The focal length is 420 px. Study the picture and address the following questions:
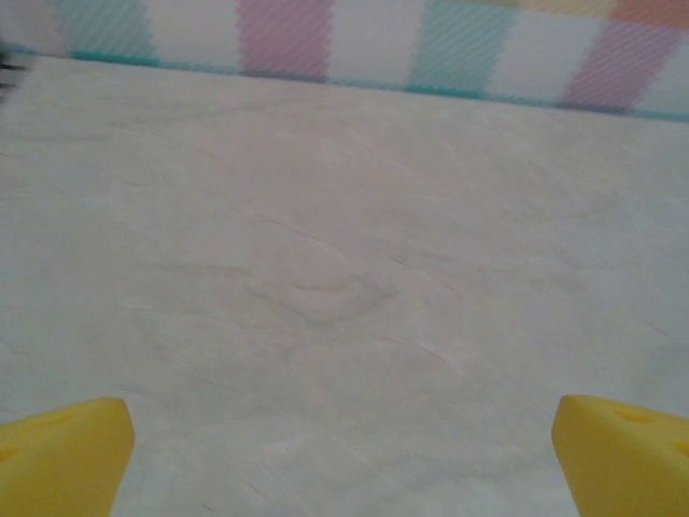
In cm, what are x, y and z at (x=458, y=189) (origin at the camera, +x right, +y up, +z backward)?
(10.1, 6.0, -35.8)

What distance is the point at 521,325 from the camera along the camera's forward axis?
0.938 ft

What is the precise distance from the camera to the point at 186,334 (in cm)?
25.5

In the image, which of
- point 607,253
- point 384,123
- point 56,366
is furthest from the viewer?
point 384,123

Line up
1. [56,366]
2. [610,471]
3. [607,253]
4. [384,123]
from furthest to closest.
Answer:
1. [384,123]
2. [607,253]
3. [56,366]
4. [610,471]

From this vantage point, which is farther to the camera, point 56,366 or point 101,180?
point 101,180

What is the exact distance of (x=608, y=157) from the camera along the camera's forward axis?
1.340ft

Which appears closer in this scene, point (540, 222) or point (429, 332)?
point (429, 332)

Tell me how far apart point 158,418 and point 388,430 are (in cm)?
12.6

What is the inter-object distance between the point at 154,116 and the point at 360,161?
0.604ft

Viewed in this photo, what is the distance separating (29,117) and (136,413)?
27.9 centimetres

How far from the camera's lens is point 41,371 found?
23.4cm

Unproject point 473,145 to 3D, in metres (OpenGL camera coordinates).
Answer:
(0.126, 0.107, -0.394)

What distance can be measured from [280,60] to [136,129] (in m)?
0.164

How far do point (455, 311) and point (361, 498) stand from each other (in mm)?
132

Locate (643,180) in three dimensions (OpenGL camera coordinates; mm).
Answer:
(287, 75, -394)

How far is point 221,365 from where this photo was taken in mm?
247

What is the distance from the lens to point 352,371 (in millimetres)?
254

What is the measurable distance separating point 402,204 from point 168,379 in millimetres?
212

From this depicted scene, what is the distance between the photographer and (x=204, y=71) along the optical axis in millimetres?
440

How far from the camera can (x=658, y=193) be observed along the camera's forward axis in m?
0.385

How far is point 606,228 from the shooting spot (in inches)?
13.78

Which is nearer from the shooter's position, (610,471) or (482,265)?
(610,471)
